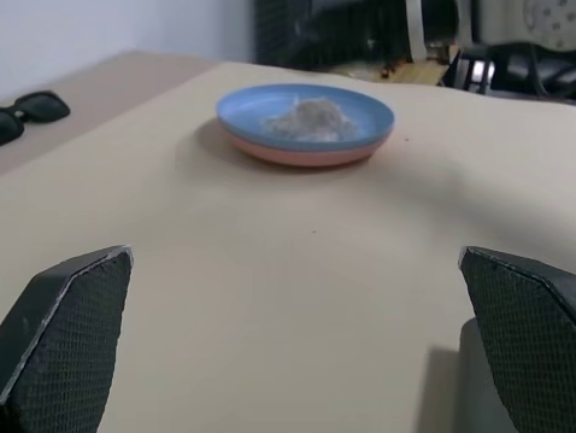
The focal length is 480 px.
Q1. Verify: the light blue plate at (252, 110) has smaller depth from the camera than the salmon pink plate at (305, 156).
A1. No

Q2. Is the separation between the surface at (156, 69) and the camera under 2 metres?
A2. Yes

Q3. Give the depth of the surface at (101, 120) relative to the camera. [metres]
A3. That's 0.572 metres.

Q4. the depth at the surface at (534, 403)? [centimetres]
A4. It's about 7.9 centimetres away.

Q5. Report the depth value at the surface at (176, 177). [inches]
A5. It's about 17.5 inches away.

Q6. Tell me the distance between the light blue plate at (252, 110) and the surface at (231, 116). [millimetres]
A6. I get 41 millimetres.

